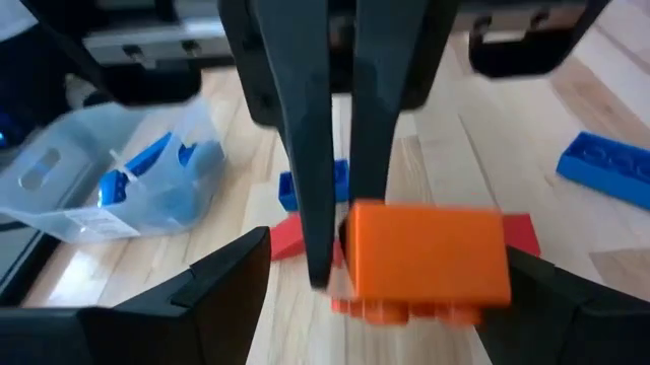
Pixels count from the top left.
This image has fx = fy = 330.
Question: Of the red block located at (520, 237) and the orange block located at (428, 249), which is farther away from the fingertips on the gripper?
Answer: the red block

Question: On the screen, which way vertically is the red block located at (520, 237) from the blue block located at (603, 163)? Up or down?
Answer: down

Question: Gripper stays still; the blue block located at (603, 163) moves. Left or right in the image to align?
Answer: left

Question: Look at the blue block located at (603, 163). Is the orange block located at (428, 249) farther from the camera than that, or closer?
Answer: closer

